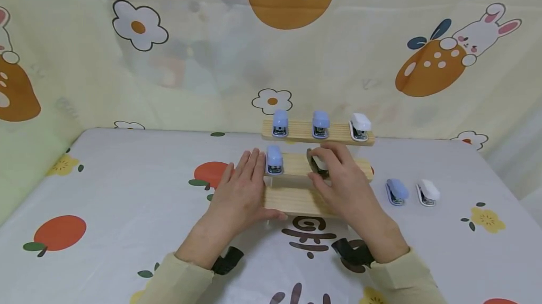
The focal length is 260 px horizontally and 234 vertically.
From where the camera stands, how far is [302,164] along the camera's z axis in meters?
0.471

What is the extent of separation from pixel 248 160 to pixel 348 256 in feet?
0.767

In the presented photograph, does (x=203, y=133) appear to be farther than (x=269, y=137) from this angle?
Yes

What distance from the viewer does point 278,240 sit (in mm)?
463

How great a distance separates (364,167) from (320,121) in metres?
0.115

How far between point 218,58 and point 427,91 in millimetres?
449

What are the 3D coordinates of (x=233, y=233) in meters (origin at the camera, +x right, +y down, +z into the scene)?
(-0.050, 0.124, 0.356)

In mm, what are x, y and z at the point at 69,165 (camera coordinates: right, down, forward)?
(-441, 33, 569)

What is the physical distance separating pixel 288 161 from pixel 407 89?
32.5 centimetres

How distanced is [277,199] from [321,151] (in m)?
0.132

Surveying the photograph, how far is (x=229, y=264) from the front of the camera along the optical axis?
38.1cm

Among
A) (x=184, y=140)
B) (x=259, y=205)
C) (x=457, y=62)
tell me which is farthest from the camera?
(x=184, y=140)

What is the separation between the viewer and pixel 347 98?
57.1cm

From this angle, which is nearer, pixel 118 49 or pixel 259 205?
pixel 259 205

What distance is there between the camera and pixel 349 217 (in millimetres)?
352

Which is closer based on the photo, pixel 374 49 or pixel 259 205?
pixel 259 205

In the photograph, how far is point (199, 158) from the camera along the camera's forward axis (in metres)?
0.610

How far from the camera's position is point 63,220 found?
18.84 inches

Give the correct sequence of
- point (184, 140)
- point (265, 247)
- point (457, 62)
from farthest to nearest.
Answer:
point (184, 140) → point (457, 62) → point (265, 247)

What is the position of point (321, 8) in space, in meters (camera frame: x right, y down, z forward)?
(0.078, -0.247, 0.399)

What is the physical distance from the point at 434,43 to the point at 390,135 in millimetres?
256

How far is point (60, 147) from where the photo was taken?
0.579 metres

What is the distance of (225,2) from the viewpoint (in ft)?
1.323
